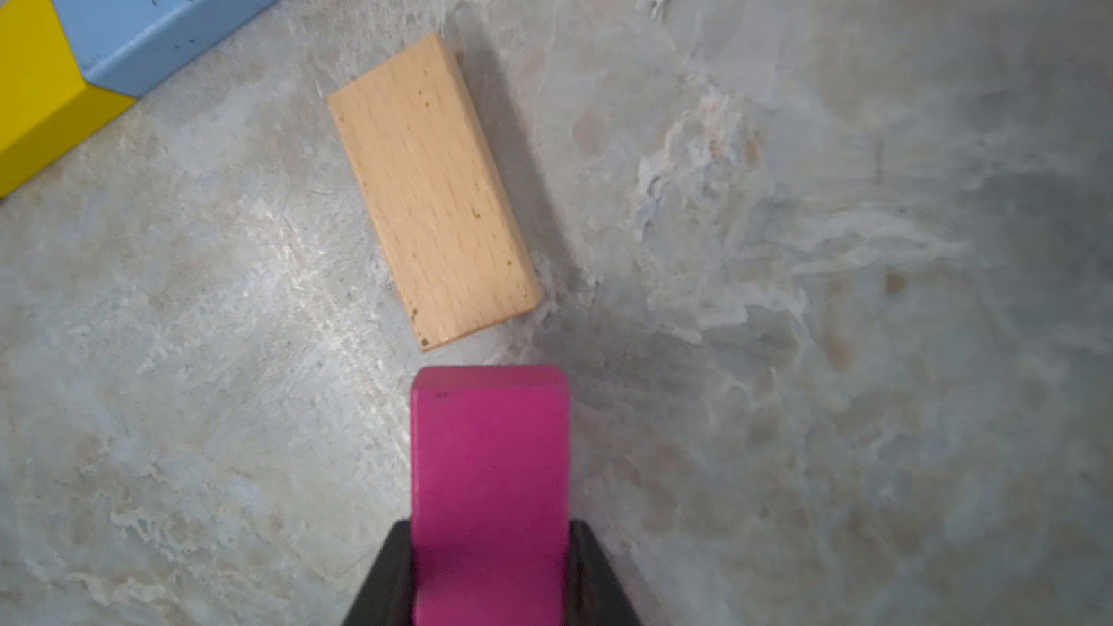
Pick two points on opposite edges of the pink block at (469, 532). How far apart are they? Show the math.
True size ≈ 2.9 cm
Edges: (411, 532), (567, 532)
Size in the image = 567 - 411 = 156 px
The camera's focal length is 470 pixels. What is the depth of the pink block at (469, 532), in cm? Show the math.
Depth = focal length * true size / size in the image = 470 * 2.9 / 156 = 8.7 cm
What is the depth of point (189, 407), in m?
0.142
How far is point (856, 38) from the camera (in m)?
0.099
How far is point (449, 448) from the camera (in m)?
0.088
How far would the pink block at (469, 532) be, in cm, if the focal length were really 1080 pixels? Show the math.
Depth = focal length * true size / size in the image = 1080 * 2.9 / 156 = 20.1 cm
